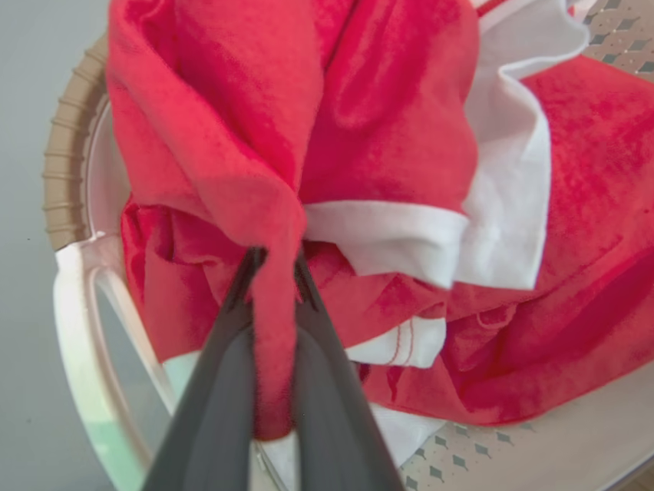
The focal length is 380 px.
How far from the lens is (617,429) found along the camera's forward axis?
0.18 meters

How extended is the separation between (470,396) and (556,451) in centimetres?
3.9

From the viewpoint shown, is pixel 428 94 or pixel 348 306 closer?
pixel 428 94

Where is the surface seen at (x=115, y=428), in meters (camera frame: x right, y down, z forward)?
(-0.051, 0.045, 0.084)

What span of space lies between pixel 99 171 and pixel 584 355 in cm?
21.1

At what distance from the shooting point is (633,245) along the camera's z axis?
19.2 centimetres

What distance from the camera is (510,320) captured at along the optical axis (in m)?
0.20

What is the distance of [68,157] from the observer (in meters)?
0.10

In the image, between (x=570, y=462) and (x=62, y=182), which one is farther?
(x=570, y=462)

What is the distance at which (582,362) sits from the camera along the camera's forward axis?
7.16 inches

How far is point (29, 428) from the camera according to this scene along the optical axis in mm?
225

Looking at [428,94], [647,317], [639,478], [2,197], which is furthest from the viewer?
[2,197]

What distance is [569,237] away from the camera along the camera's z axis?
188mm

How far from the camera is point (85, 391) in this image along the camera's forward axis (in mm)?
85

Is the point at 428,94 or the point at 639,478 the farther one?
the point at 639,478

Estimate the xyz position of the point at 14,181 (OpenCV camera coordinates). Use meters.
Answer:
(-0.211, -0.043, 0.219)

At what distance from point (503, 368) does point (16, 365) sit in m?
0.30

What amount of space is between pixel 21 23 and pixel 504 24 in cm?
29.3

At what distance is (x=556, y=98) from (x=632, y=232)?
7.1 centimetres

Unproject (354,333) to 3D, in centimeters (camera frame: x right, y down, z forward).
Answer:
(0.8, 2.8, 12.3)

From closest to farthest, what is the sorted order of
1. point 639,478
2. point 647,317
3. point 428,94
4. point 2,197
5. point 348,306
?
point 428,94
point 348,306
point 639,478
point 647,317
point 2,197

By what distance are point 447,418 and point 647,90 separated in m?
0.19

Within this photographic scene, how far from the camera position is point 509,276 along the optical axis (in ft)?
0.40
